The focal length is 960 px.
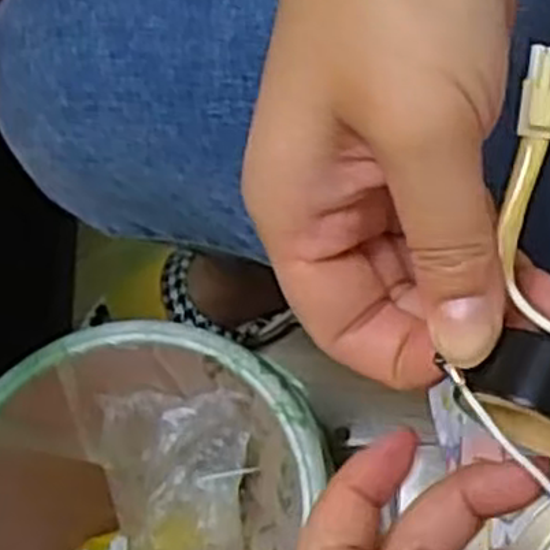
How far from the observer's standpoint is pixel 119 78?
43.9 centimetres

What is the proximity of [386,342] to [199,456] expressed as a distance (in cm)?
47.4

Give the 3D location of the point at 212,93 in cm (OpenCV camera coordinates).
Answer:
(-2.7, -8.0, 42.9)

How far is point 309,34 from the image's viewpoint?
225 mm

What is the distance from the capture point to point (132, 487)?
721 mm

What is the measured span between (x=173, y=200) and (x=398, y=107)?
0.864ft

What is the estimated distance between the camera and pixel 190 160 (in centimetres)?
44.7

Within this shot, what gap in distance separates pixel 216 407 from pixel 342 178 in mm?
485

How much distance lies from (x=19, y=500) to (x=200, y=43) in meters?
0.41

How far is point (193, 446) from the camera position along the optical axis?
709mm

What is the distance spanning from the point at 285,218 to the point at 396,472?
0.243 feet

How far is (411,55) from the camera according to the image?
0.21 metres

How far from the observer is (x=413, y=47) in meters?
0.21

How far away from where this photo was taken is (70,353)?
0.68m

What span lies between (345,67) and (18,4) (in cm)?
29.0

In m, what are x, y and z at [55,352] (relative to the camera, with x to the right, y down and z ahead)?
(-0.146, 0.051, 0.683)

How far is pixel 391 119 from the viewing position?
217mm

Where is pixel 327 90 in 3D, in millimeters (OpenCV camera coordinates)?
(13, -44, 226)
